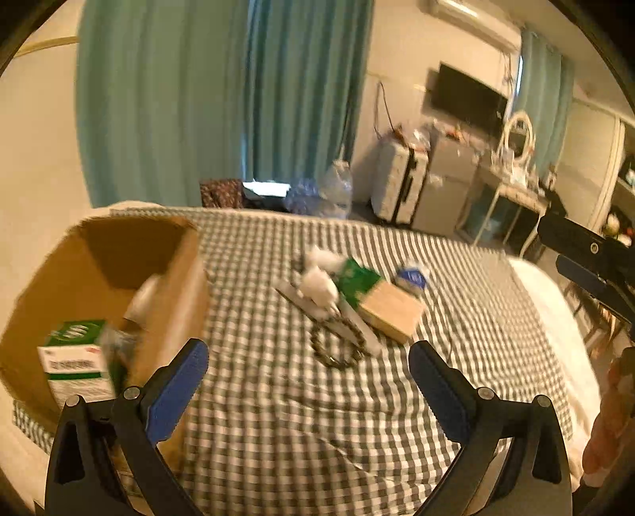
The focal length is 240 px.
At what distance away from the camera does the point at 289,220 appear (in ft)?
1.686

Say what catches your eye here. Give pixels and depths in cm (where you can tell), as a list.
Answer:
- green-and-white medicine carton (76,361)
- checkered cloth (278,417): 24.4 cm

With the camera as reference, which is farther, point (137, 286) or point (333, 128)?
point (333, 128)

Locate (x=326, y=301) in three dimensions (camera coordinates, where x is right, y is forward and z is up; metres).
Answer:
(0.027, 0.351, -0.047)

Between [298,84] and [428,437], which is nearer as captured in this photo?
[428,437]

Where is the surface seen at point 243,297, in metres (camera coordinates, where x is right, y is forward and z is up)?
(-0.101, 0.369, -0.043)

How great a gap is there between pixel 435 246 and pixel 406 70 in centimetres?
171.1

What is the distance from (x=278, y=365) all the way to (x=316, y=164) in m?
1.896

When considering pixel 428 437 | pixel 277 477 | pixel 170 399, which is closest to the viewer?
pixel 170 399

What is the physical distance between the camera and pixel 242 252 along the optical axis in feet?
1.449

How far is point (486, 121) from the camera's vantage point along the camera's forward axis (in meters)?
1.325

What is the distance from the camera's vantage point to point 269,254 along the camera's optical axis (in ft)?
1.457

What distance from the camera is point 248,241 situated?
46.6cm

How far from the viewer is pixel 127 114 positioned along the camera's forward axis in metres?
0.541

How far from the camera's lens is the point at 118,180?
2.037 ft

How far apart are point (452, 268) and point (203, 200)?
144.7 cm

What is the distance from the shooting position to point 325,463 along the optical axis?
8.10 inches

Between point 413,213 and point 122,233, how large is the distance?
70.54 inches
